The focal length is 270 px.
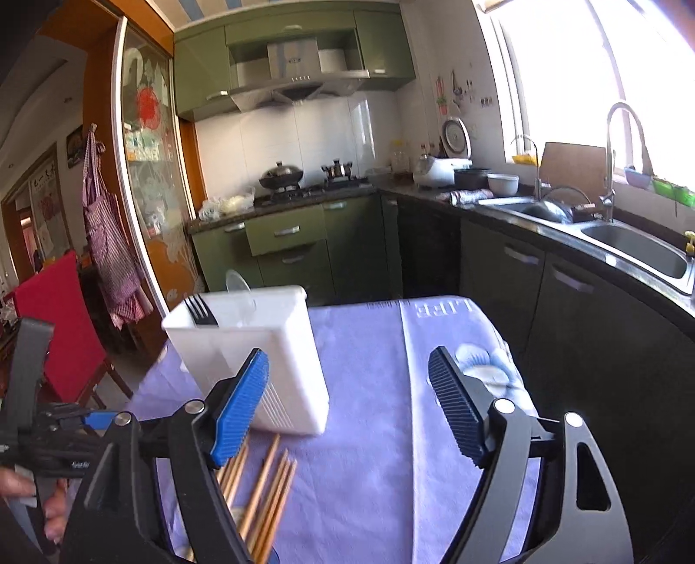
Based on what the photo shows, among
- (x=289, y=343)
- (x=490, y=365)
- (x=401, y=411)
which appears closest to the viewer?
(x=289, y=343)

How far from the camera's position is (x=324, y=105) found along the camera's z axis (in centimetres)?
181.1

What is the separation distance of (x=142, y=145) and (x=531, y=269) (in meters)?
1.741

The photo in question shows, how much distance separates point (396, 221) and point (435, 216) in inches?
17.73

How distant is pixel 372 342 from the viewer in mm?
398

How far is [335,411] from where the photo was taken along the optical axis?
291 mm

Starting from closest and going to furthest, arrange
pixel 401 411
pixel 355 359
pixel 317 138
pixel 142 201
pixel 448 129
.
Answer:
pixel 401 411 < pixel 355 359 < pixel 142 201 < pixel 448 129 < pixel 317 138

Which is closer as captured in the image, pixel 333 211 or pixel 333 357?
pixel 333 357

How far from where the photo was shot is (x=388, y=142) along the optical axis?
203.8cm

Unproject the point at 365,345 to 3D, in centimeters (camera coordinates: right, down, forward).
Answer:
(3.0, 8.9, 39.4)

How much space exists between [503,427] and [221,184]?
7.448 feet

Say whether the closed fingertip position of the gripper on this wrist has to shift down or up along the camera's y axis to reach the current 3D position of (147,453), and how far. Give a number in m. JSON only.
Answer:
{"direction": "down", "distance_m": 0.019}

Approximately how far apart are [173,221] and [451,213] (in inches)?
58.39

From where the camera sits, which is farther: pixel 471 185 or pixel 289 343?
pixel 471 185

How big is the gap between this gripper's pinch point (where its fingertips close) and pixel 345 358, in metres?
0.255

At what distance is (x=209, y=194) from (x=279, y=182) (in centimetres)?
70.7

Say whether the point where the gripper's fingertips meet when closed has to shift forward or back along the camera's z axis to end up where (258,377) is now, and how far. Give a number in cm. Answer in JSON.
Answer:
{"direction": "back", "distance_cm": 2.3}

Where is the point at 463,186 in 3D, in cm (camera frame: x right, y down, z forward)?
(54.0, -45.6, 107.9)

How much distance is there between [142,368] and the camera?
1.463 metres

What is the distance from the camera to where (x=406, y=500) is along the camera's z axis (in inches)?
7.00

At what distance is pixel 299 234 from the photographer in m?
1.553

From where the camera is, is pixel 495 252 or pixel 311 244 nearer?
pixel 495 252

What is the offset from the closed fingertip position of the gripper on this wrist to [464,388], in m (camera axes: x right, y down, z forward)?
(0.040, -0.001, -0.048)

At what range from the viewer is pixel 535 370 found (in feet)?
1.979

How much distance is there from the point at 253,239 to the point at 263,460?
142.6cm

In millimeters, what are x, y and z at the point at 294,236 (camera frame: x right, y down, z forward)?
(-300, -298, 1549)

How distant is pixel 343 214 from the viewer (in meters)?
1.644
